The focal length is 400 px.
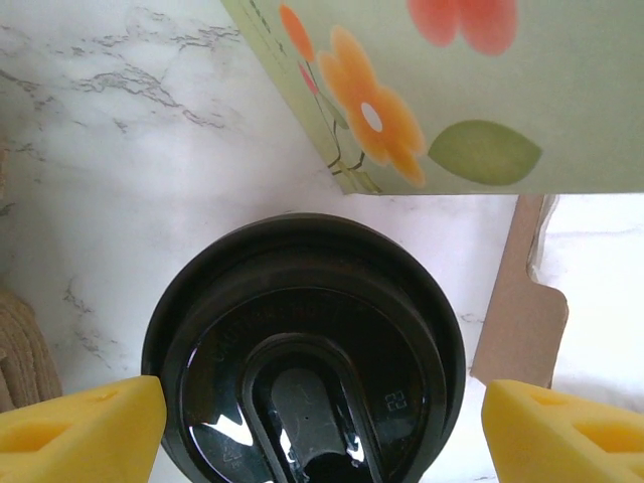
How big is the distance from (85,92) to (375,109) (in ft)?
0.486

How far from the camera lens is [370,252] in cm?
10.1

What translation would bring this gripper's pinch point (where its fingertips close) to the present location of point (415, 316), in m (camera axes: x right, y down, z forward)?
(0.021, -0.019, 0.000)

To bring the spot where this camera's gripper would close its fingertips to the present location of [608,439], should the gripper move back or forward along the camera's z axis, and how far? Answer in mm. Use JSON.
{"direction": "back", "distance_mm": 22}

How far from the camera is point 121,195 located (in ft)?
0.608

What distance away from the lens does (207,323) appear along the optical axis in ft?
0.302

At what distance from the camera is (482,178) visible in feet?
0.250

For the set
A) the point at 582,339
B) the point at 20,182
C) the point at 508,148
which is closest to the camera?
the point at 508,148

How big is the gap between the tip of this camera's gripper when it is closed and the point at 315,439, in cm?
1.2

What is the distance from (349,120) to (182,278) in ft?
0.223

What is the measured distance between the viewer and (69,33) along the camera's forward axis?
6.87 inches

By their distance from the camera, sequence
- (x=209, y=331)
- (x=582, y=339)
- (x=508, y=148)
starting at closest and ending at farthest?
(x=508, y=148)
(x=209, y=331)
(x=582, y=339)

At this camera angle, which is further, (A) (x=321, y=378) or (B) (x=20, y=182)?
(B) (x=20, y=182)

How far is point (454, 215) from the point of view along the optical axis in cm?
21.7

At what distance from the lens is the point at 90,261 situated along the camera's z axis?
186 mm

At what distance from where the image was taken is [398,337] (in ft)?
0.305

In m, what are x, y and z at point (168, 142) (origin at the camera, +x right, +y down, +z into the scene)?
(-0.073, -0.048, 0.187)

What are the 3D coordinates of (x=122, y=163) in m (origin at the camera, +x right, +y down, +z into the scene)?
(-0.093, -0.038, 0.184)

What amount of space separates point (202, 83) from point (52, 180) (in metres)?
0.082

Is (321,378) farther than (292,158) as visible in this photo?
No

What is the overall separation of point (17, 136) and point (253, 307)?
15.9cm

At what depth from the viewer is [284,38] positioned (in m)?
0.133

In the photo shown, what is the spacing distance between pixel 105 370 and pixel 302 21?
0.180 m

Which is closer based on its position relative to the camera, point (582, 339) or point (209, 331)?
point (209, 331)

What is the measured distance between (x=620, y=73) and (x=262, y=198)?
168 millimetres

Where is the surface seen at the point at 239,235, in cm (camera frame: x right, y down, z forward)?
(-2.1, -0.2, 10.0)

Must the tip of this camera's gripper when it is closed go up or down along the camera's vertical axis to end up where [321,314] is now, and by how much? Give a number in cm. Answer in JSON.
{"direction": "up", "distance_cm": 2.0}
